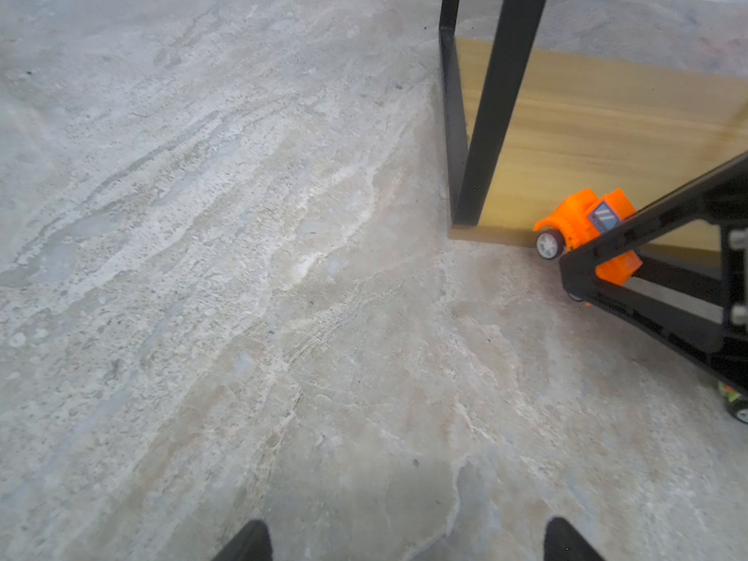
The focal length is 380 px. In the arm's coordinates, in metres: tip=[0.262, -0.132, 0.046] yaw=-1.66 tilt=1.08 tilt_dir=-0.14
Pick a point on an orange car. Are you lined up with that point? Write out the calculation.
Orange car: pixel (585, 215)
Going straight down, the gripper lands at: (393, 555)
Error right in the picture ≈ 0.078 m
Error up in the picture ≈ 0.114 m
Picture right, in the arm's axes = (cos(yaw), sin(yaw)) = (cos(-1.66), sin(-1.66)) = (-0.089, -0.996)
Picture up, in the arm's axes = (-sin(yaw), cos(yaw)) = (0.996, -0.089)
Move = error right × picture right + error up × picture up = 0.078 × (-0.089, -0.996) + 0.114 × (0.996, -0.089) = (0.107, -0.088) m
Target = tip + move = (0.262, -0.132) + (0.107, -0.088) = (0.369, -0.220) m
Distance to move = √(0.107² + (-0.088)²) = 0.139 m
Lined up (within 0.02 m)? 0.139 ≥ 0.02, so no
